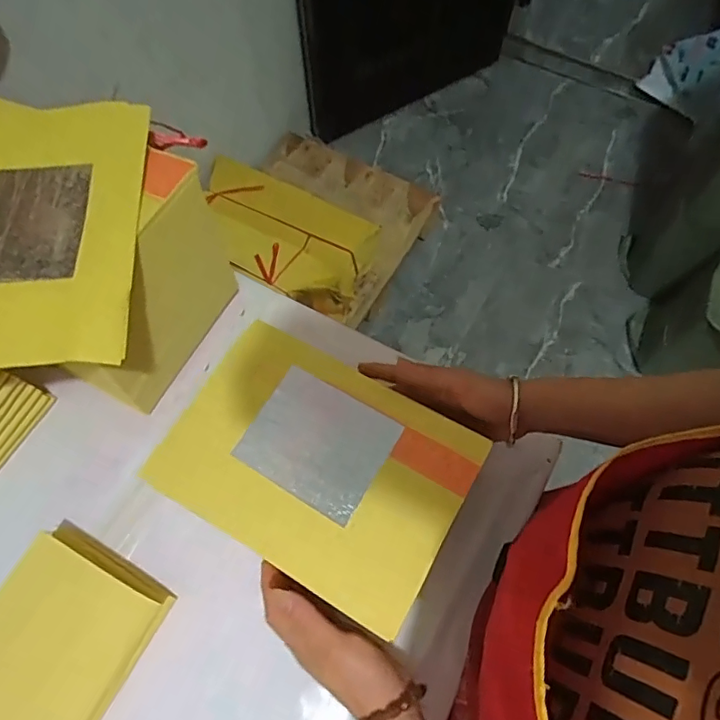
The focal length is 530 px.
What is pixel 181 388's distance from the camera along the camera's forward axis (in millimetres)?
532

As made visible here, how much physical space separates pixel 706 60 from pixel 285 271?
1719 millimetres

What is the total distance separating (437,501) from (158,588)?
0.250 m

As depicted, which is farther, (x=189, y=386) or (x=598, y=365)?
(x=598, y=365)

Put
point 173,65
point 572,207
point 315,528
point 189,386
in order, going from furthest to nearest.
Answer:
point 572,207, point 173,65, point 189,386, point 315,528

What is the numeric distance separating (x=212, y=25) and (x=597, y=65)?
62.28 inches

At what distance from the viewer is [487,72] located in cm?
196.8

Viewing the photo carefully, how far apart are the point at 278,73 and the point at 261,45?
96 millimetres

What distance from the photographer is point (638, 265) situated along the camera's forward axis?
1.636m

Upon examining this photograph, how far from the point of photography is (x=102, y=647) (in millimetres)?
401

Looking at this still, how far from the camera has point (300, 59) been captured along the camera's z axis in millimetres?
1502

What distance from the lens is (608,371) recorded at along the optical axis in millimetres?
1559

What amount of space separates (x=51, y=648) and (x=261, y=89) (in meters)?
1.391

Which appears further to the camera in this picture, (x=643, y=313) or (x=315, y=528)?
(x=643, y=313)

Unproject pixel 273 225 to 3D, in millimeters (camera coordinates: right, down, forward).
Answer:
(-225, -352, 1373)

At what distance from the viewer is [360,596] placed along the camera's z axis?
368mm

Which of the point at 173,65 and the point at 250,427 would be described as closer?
the point at 250,427

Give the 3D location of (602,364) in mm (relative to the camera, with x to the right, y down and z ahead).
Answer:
(713, 12, 1548)

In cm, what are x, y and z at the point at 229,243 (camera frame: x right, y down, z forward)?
(-27.3, -24.4, 110.5)

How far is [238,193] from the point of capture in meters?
1.374

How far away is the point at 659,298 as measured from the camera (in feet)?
5.193

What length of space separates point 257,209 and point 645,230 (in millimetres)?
1242

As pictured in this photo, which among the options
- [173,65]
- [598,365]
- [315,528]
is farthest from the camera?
[598,365]
